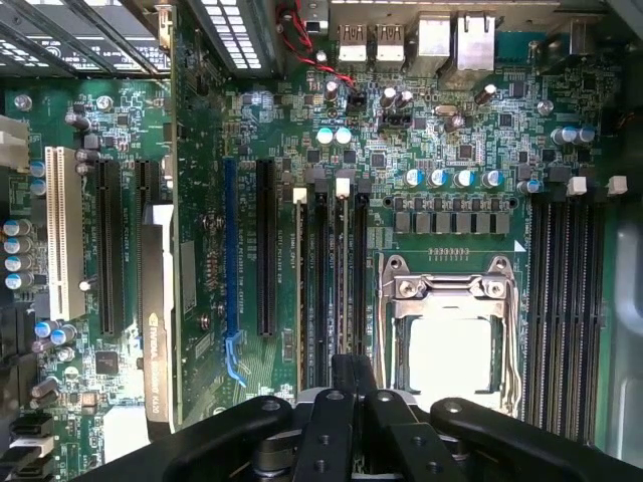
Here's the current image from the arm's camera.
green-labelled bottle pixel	Not in this picture.
pixel of the square processor socket	(449, 331)
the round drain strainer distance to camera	Not visible.
